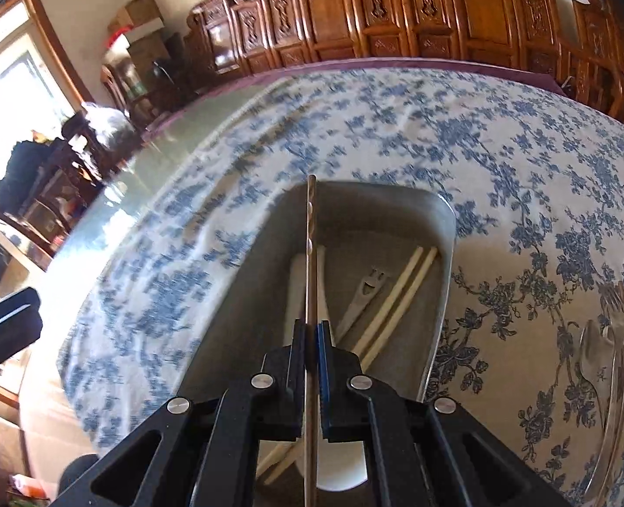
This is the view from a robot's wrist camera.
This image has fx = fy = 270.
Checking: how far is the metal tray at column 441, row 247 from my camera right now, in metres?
0.179
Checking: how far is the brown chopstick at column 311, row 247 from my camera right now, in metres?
0.145
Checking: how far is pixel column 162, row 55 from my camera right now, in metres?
1.257
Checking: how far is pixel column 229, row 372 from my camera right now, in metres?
0.156
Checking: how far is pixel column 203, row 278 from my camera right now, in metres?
0.243
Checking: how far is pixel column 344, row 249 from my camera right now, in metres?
0.214
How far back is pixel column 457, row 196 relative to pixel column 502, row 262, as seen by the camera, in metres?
0.049
